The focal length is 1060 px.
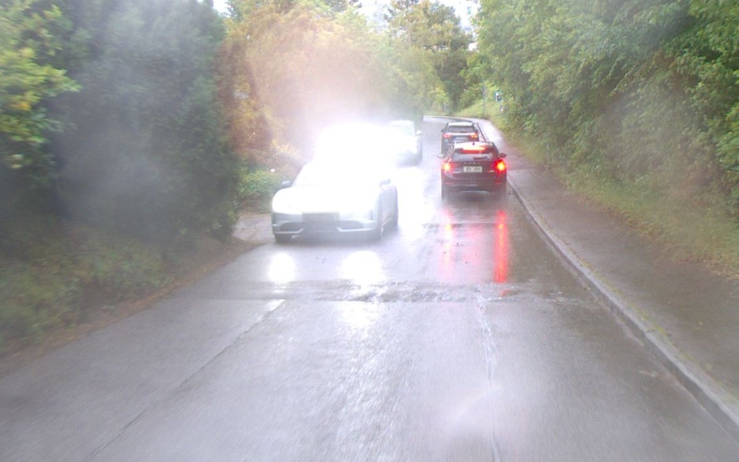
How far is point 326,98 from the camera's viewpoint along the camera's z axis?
1508 inches

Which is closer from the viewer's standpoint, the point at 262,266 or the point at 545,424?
the point at 545,424

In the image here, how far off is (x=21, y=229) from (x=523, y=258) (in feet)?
24.8

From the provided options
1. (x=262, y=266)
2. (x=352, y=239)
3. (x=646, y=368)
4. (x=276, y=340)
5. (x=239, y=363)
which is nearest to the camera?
(x=646, y=368)

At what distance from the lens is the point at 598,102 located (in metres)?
25.4

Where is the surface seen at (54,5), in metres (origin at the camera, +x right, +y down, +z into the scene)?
(-3.09, -2.12, 10.69)

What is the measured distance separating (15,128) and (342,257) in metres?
8.05

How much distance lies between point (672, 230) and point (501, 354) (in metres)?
8.24

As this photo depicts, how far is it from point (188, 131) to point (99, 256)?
2.17m

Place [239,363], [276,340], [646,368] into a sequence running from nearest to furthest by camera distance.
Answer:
[646,368] < [239,363] < [276,340]

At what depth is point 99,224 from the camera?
12309 mm

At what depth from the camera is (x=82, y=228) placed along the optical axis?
39.2ft

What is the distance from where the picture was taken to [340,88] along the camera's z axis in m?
37.3

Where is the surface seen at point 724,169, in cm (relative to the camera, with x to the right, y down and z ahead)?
(508, -83, 1476)

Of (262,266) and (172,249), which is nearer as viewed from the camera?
(172,249)

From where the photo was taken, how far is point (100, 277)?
10951 mm

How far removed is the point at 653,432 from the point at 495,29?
81.8ft

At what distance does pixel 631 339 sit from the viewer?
9.07 meters

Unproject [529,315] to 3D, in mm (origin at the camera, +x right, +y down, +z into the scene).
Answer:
(1629, 819, 10744)

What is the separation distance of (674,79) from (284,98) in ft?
83.6

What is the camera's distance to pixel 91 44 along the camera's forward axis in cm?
1093

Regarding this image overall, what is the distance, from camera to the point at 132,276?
1194 centimetres

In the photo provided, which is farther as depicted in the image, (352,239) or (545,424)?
(352,239)
